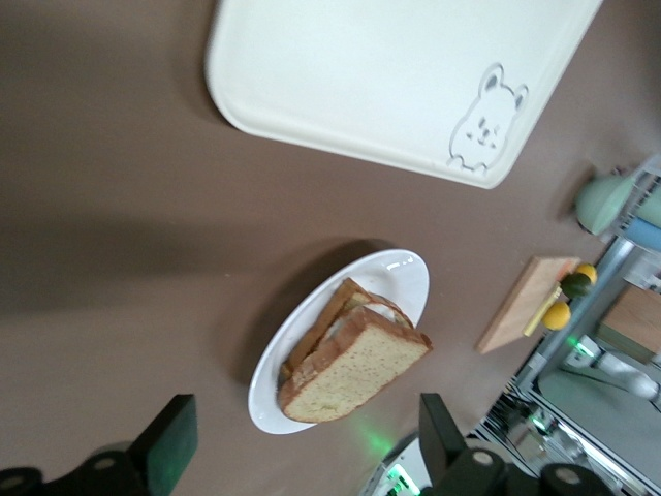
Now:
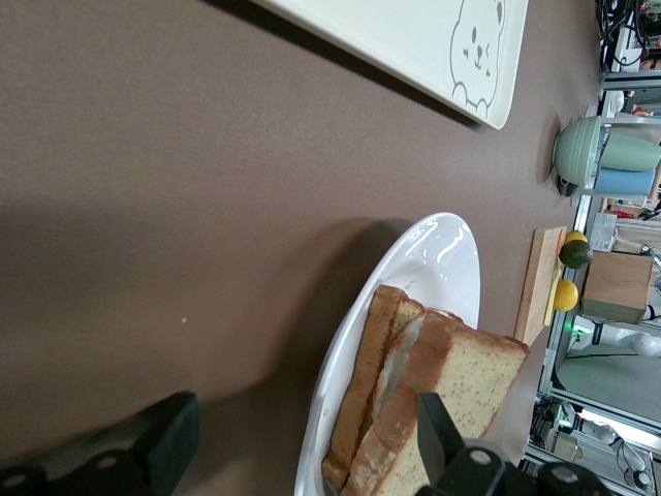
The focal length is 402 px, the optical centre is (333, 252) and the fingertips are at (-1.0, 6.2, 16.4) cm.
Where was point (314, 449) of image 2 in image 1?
[276, 355]
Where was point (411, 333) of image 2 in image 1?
[353, 312]
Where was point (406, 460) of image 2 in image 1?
[324, 378]
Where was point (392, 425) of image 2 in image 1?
[321, 357]
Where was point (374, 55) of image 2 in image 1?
[375, 150]
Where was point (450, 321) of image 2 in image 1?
[369, 315]
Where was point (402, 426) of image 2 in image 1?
[325, 360]
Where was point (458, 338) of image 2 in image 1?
[371, 325]
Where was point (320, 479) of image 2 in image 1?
[277, 373]
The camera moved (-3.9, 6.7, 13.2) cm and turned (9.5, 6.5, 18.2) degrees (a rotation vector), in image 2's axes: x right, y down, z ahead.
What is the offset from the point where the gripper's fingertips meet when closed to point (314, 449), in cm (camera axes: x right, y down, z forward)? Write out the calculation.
In image 1: (276, 355)
Lens distortion: small
With the camera's turn undone = (276, 355) rotated by (-9.5, -6.5, -18.2) degrees = (273, 453)
Disparity in x = 273 - 314 = -41 px
Pixels from centre = 273 - 333 = -60 px
Depth = (focal length · move right - pixels from centre · move ahead) / disparity = (402 · (-3.9) - (-60) · 13.2) / (-41) = (-1567.8 - (-792)) / (-41) = -775.8 / (-41) = 18.9 cm
Right of the camera = (x - centre x) · depth / focal length = (314 - 333) · 18.9 / 402 = -0.9 cm
Down from the camera = (y - centre y) · depth / focal length = (449 - 252) · 18.9 / 402 = 9.3 cm
Offset = (right, down, depth) - fingertips = (-0.9, 9.3, 18.9) - (-1.0, 6.2, 16.4) = (0.1, 3.1, 2.5) cm
Between the fingers? no
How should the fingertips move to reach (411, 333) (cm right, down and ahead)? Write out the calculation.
In image 1: (353, 312)
Lens distortion: small
With the camera's turn undone = (353, 312) rotated by (-9.5, -6.5, -18.2) degrees = (337, 379)
Disparity in x = 337 - 411 = -74 px
Pixels from centre = 337 - 333 = 4 px
Depth = (focal length · move right - pixels from centre · move ahead) / disparity = (402 · (-3.9) - 4 · 13.2) / (-74) = (-1567.8 - 52.8) / (-74) = -1620.6 / (-74) = 21.9 cm
Right of the camera = (x - centre x) · depth / focal length = (411 - 333) · 21.9 / 402 = 4.2 cm
Down from the camera = (y - centre y) · depth / focal length = (333 - 252) · 21.9 / 402 = 4.4 cm
Offset = (right, down, depth) - fingertips = (4.2, 4.4, 21.9) - (-1.0, 6.2, 16.4) = (5.2, -1.8, 5.5) cm
Between the fingers? no
